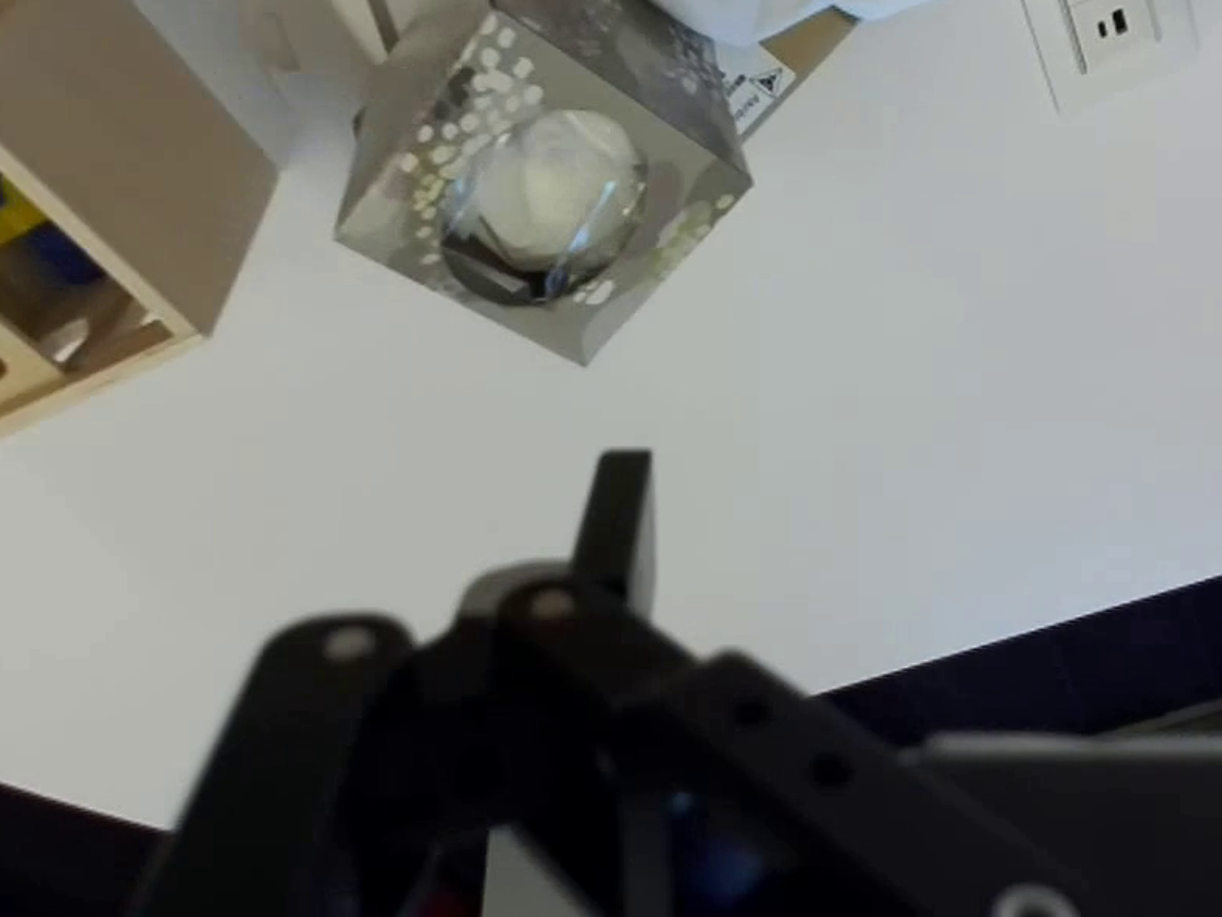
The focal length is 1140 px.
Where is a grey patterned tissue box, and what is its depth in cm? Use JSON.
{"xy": [552, 171], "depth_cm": 41.4}
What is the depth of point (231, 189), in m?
0.557
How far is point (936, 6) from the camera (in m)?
0.567
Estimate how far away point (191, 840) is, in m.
0.084
